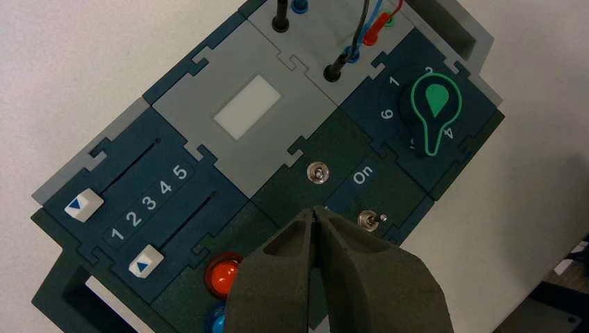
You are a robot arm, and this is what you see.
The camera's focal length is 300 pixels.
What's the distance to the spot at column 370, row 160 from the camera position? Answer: 235 millimeters
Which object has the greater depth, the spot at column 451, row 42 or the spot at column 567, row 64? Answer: The spot at column 567, row 64
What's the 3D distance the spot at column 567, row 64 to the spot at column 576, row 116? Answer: 66 millimeters
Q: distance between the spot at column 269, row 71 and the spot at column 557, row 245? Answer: 382 millimeters
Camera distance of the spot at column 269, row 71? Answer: 232 millimeters
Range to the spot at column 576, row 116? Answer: 364 millimeters
